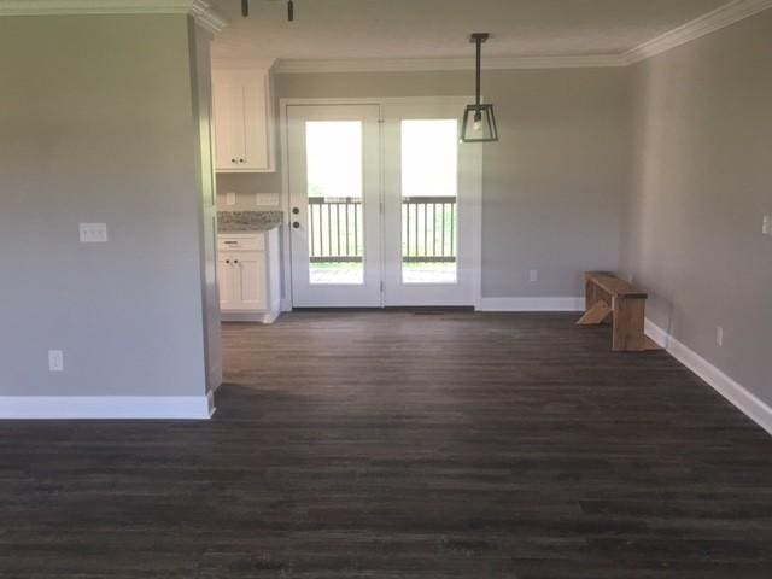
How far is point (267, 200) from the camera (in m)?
7.246
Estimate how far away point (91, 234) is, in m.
4.180
